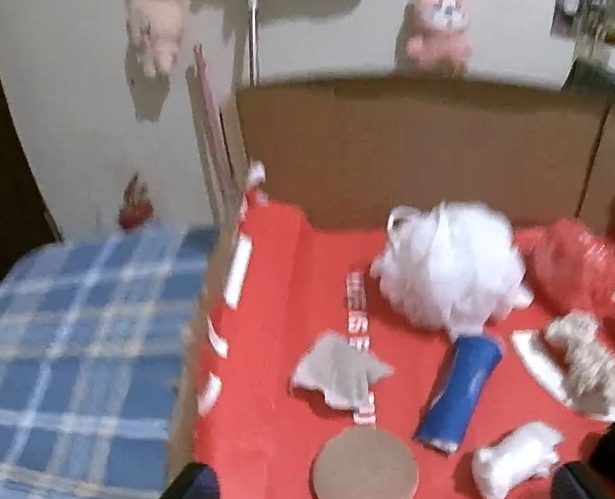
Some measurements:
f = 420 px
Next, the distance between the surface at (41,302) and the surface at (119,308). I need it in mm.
The distance is about 113 mm.
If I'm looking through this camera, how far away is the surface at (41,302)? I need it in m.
0.35 m, roughly.
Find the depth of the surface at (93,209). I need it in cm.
146 cm from the camera.
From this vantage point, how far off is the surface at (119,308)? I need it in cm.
Roughly 32 cm.
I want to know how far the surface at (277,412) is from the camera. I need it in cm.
Estimated at 21 cm.
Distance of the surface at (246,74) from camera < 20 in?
no
